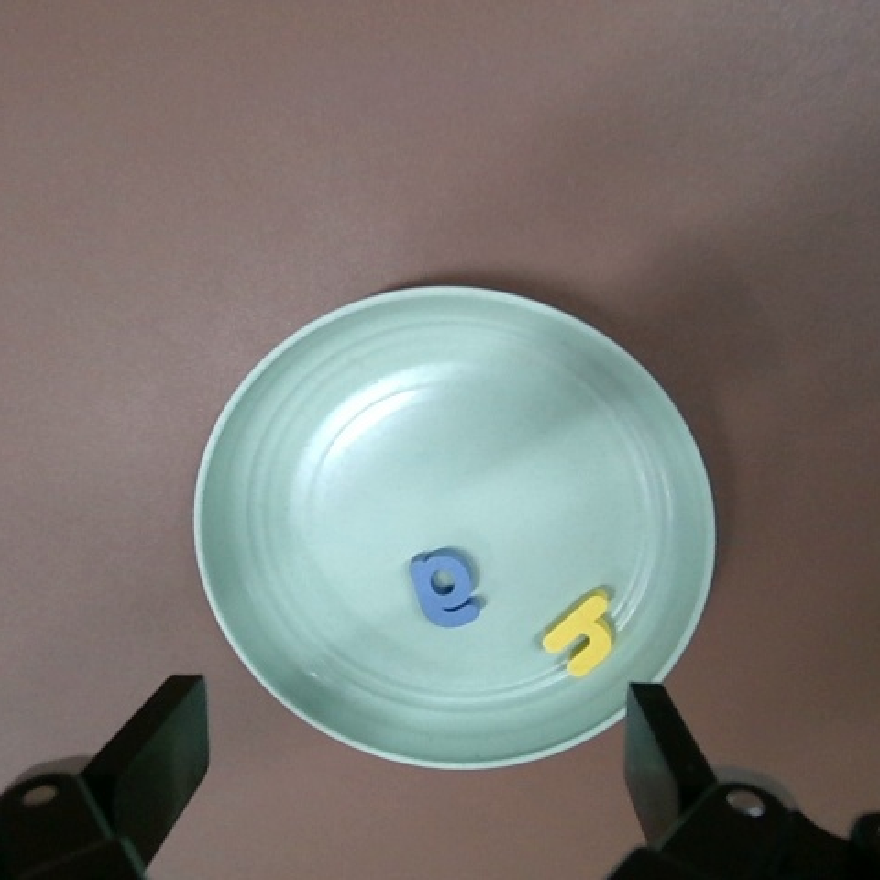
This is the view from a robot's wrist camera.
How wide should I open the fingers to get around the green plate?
19.7 cm
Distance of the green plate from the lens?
28.2 cm
